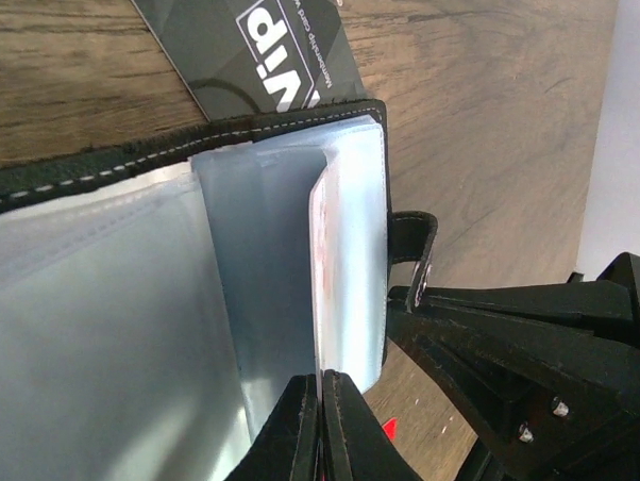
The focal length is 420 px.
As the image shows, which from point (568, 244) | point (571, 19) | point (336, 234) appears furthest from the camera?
point (568, 244)

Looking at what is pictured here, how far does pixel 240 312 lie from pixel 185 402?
0.024 m

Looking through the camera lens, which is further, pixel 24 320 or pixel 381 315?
pixel 381 315

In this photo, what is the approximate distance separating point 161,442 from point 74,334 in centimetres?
3.4

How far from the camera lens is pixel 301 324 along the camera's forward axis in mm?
107

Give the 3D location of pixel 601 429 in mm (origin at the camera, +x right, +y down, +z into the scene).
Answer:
(79, 53, 115)

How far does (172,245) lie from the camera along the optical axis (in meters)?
0.085

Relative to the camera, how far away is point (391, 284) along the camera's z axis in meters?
0.173

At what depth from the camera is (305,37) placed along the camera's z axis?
0.110 metres

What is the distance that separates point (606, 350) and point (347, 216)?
0.279 feet

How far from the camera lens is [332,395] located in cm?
8.0

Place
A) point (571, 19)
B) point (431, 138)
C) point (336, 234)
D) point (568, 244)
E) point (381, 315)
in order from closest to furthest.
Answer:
point (336, 234)
point (381, 315)
point (431, 138)
point (571, 19)
point (568, 244)

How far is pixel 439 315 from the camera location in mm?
142

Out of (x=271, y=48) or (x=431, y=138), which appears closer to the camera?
(x=271, y=48)

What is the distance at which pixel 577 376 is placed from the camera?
115 mm

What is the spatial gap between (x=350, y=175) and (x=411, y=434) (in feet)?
0.542

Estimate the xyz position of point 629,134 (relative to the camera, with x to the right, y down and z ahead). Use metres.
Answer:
(0.377, -0.129, 0.505)

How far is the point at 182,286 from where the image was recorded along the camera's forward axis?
8.8cm

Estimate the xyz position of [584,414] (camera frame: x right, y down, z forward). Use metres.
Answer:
(0.075, 0.050, 0.117)

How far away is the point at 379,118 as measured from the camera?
136 mm

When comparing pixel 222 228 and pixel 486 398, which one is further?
pixel 486 398

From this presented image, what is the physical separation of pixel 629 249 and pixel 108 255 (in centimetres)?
65.7

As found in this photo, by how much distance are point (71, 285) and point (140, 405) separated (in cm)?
3.0
